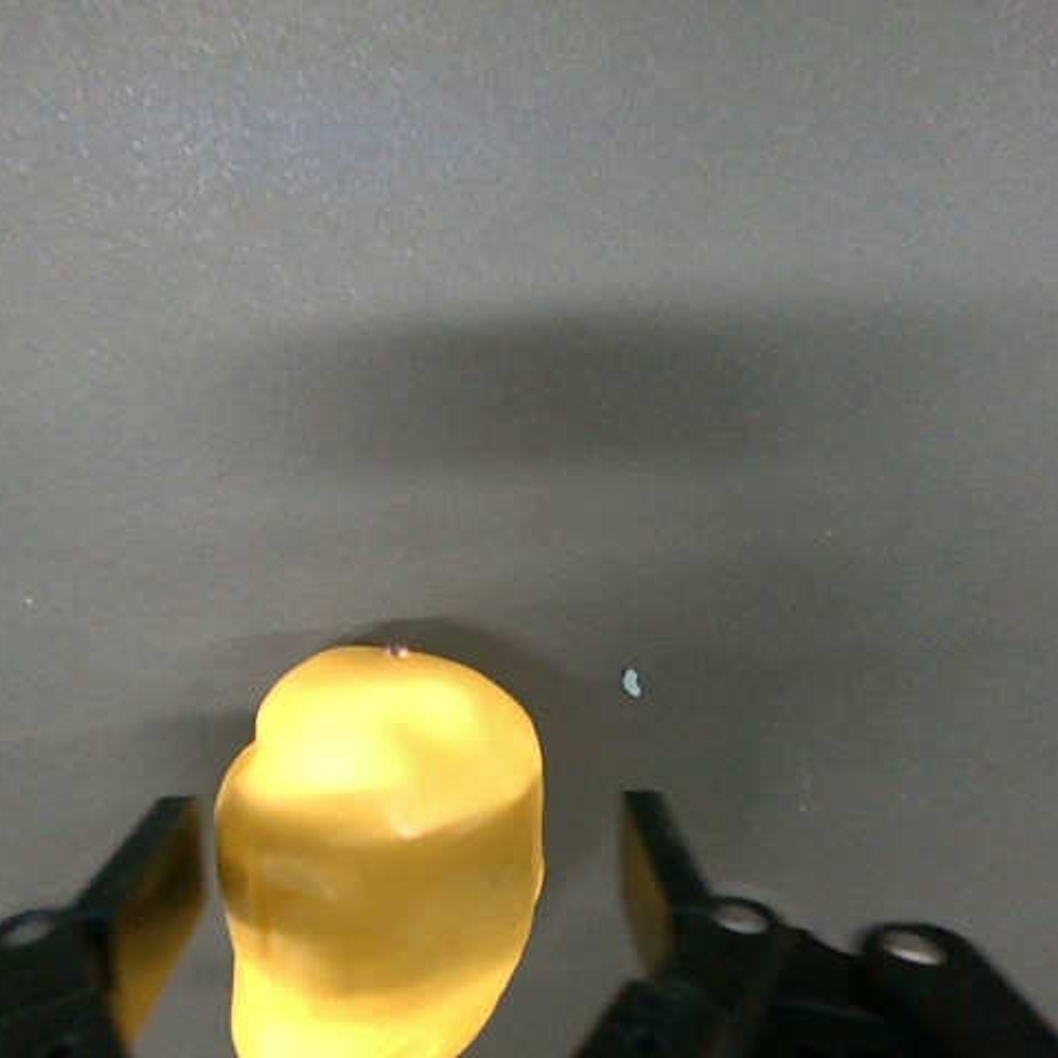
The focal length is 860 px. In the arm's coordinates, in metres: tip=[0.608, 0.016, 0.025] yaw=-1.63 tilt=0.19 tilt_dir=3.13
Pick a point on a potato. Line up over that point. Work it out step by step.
Potato: at (384, 847)
Where the gripper would land: (413, 861)
Offset right in the picture ≈ -0.002 m
Offset up in the picture ≈ 0.022 m
Picture right, in the arm's axes = (cos(yaw), sin(yaw)) = (cos(-1.63), sin(-1.63)) = (-0.059, -0.998)
Picture up, in the arm's axes = (-sin(yaw), cos(yaw)) = (0.998, -0.059)
Move = offset right * picture right + offset up * picture up = -0.002 * (-0.059, -0.998) + 0.022 * (0.998, -0.059) = (0.022, 0.001) m
Goal = tip + move = (0.608, 0.016) + (0.022, 0.001) = (0.630, 0.017) m
Length of the move = sqrt(0.022^2 + 0.001^2) = 0.022 m
Already lined up (within 0.02 m)? 0.022 >= 0.02, so no
